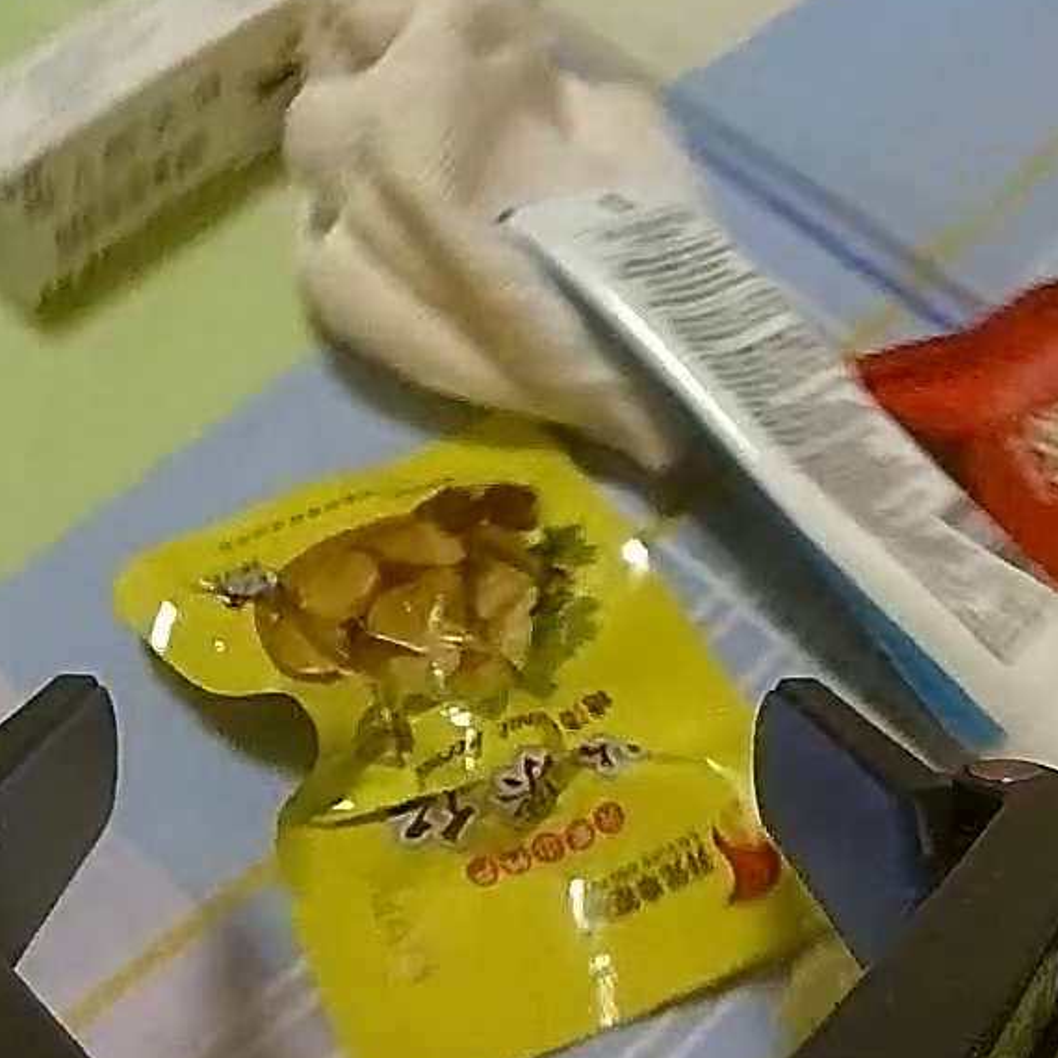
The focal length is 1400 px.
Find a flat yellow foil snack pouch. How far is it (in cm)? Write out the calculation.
Pixel: (479, 722)
Edge pixels: (276, 852), (701, 641)
Span in pixels = √((701 - 276)² + (852 - 641)²) = 474 px
Actual span ≈ 7.2 cm
Depth = focal length × actual span / span in pixels = 1400 × 7.2 / 474 = 21.3 cm
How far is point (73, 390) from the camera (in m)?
0.26
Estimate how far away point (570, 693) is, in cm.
20.6
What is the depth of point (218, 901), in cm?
20.1
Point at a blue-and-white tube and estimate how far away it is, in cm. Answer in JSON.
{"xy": [813, 444], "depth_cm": 21.4}
